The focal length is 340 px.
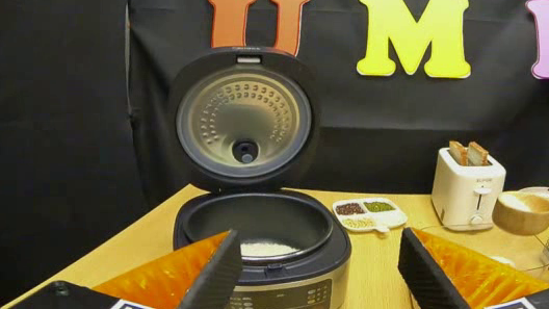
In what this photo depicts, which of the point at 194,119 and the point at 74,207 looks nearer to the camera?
the point at 194,119

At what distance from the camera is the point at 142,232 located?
621 millimetres

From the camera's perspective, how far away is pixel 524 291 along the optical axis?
0.264 feet

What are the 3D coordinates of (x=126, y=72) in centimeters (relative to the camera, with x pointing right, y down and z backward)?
(-46.9, -26.2, -93.1)

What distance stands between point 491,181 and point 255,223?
436 mm

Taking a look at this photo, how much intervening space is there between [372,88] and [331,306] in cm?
66.5

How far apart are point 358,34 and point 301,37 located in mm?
157

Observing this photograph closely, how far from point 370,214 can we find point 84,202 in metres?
0.787

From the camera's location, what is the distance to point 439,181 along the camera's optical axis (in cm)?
68.6

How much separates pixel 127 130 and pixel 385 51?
0.817 m

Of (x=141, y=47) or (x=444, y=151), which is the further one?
(x=141, y=47)

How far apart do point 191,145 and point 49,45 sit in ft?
1.940

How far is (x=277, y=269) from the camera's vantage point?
1.106 ft

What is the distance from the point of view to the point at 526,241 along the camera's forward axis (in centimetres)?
49.3

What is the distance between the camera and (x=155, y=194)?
1.080m

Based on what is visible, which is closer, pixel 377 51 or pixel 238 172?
pixel 238 172

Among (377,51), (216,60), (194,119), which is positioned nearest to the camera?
(216,60)

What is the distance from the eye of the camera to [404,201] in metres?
0.776

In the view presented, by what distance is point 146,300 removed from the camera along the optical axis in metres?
0.098

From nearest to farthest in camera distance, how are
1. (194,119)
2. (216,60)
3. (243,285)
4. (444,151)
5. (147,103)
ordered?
(243,285) → (216,60) → (194,119) → (444,151) → (147,103)

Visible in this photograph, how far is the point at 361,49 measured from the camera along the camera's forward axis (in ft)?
2.705

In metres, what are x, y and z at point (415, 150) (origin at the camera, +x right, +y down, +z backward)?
(0.389, -0.003, -0.868)

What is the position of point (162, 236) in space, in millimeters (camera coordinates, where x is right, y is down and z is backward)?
(-221, 188, -611)
